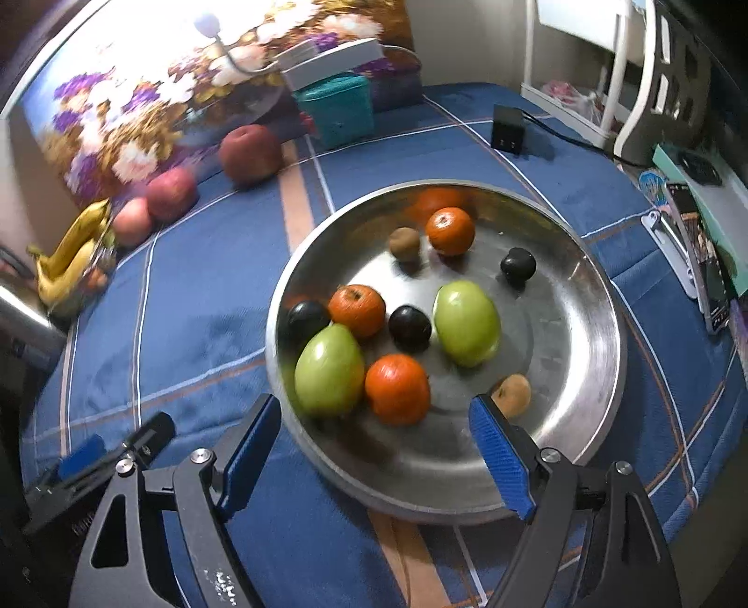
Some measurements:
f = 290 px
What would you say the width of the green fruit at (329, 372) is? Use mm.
39
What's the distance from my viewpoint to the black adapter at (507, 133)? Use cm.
24.6
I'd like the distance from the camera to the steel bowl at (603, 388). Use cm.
13.0
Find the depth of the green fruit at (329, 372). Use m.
0.146
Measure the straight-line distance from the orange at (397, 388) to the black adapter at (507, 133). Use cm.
30.0
